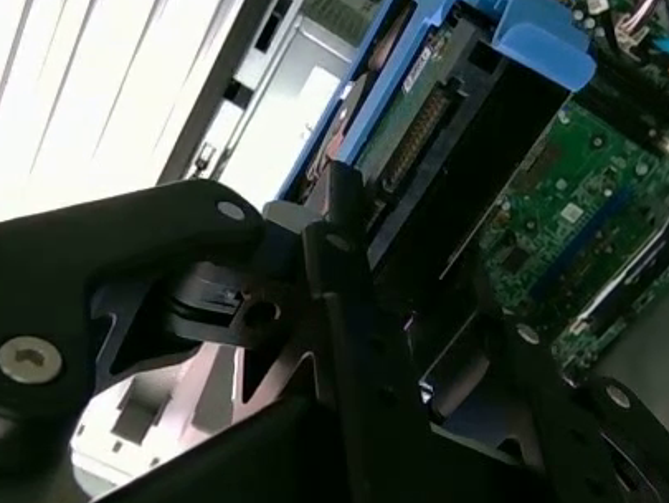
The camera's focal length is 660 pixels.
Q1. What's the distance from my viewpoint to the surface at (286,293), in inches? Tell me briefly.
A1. Approximately 4.4 in.

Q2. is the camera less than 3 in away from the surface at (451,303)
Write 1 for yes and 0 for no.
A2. 0

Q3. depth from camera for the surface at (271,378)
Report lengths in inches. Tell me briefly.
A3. Approximately 4.1 in.

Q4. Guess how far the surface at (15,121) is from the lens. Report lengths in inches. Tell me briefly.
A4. Depth: 19.6 in.

